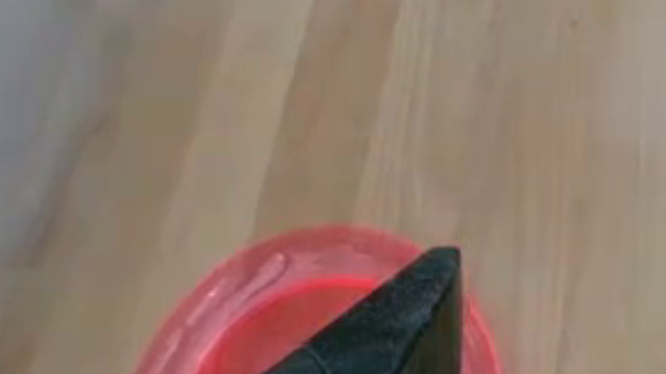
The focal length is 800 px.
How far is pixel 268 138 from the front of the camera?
371 millimetres

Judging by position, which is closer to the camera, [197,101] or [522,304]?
[522,304]

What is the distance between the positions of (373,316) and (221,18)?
351mm

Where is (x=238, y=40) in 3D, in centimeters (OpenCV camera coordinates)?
(-4.4, -7.2, 40.5)

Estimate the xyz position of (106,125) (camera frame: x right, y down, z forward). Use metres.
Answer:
(-0.107, -0.031, 0.422)

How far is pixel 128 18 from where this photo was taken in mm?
447

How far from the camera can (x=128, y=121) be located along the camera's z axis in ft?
1.366

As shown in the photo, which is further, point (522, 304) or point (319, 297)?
point (319, 297)

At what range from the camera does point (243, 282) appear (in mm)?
342

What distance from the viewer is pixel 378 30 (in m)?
0.367

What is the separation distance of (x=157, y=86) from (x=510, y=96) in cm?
18.3

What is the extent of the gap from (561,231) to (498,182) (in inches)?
1.34

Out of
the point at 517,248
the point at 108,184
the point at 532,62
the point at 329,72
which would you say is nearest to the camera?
the point at 517,248

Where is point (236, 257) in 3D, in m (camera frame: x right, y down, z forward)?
(-0.038, 0.029, 0.350)

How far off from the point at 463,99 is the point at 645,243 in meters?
0.100

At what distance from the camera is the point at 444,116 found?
33.2cm

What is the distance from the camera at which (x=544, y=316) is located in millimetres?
278

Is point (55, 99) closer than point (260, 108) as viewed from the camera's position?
No

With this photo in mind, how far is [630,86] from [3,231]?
30.4cm

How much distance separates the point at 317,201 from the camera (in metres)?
0.345

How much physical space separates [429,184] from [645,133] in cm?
8.9

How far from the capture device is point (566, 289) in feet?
0.912

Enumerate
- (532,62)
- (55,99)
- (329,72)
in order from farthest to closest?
(55,99) > (329,72) > (532,62)
